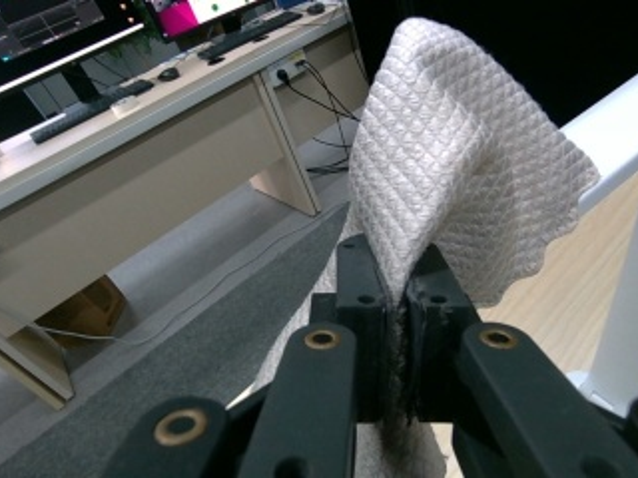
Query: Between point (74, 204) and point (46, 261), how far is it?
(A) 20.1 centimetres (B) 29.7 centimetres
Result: A
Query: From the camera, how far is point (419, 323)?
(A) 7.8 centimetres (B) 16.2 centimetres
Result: A
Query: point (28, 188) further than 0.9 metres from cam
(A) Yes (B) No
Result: A
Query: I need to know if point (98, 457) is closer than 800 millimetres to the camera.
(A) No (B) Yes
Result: A
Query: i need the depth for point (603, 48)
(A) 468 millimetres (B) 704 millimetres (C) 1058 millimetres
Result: C
